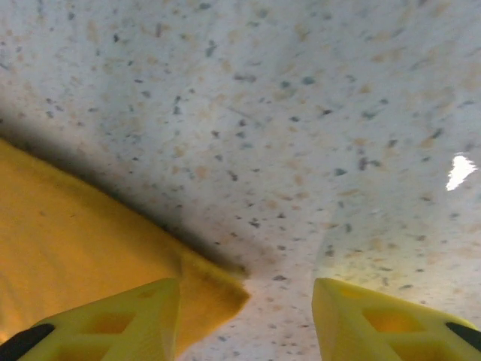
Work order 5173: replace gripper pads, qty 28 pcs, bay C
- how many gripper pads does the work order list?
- 28 pcs
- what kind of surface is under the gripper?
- Pale, speckled, terrazzo-like surface
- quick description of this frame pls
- A wrist-camera view of two gripper fingers over a pale speckled surface, with a piece of orange-yellow cloth-like material at the lower left.
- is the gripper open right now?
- Yes, there's a clear gap between the two fingers.
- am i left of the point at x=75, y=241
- No
